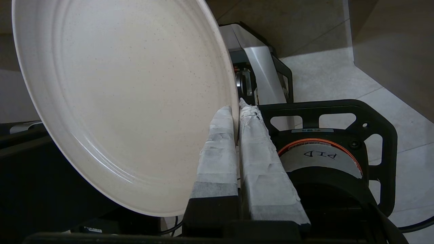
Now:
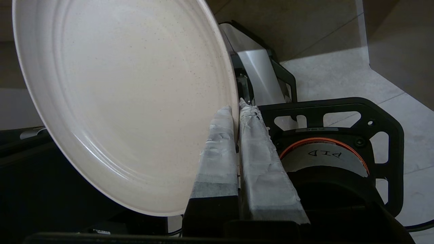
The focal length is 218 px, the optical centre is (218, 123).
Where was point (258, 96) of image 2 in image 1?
[260, 86]
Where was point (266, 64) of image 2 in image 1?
[268, 59]
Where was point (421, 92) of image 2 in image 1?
[387, 81]
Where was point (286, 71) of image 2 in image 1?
[285, 66]
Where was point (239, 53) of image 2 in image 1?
[245, 48]
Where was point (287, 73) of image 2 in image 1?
[285, 67]
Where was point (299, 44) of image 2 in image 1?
[296, 43]
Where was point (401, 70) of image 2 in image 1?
[375, 65]
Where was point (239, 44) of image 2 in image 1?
[245, 41]
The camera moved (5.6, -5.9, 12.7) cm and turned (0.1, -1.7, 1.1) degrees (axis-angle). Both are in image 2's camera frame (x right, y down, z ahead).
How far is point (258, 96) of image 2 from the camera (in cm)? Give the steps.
Same point in image 1: (260, 86)
Lens distortion: small
Corrected for the turn = (260, 86) rotated by (-0.1, 1.7, -1.1) degrees = (266, 85)
Disparity in y = 85 - 96 = -11 px
Pixels from centre = 85 - 123 = -38 px
Depth = (focal length * move down - pixels from centre * move ahead) / disparity = (218 * (-5.9) - (-38) * 12.7) / (-11) = (-1286.2 - (-482.6)) / (-11) = -803.6 / (-11) = 73.1 cm
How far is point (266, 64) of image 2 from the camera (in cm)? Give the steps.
Same point in image 1: (268, 59)
Lens distortion: small
Corrected for the turn = (268, 59) rotated by (-0.1, 1.7, -1.1) degrees = (274, 58)
Disparity in x = 274 - 266 = 8 px, too small to triangulate
Estimated depth: about 70.5 cm
